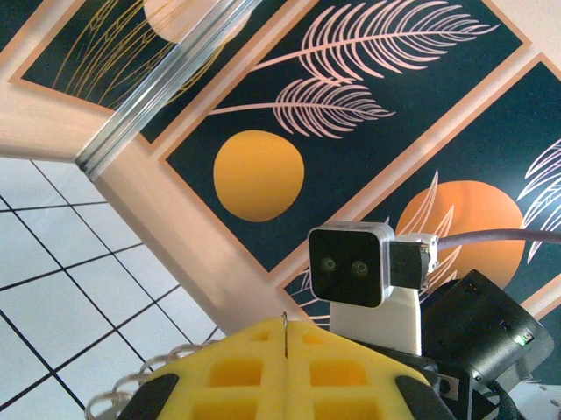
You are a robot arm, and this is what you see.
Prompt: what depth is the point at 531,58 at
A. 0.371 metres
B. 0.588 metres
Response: B

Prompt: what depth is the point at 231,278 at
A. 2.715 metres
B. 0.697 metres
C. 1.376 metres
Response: B

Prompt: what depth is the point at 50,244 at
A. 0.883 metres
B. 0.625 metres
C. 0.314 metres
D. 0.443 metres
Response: D

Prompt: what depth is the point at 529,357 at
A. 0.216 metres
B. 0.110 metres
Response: A

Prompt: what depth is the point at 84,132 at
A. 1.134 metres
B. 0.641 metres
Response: B

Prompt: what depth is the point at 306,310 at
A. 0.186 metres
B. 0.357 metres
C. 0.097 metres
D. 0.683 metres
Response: D

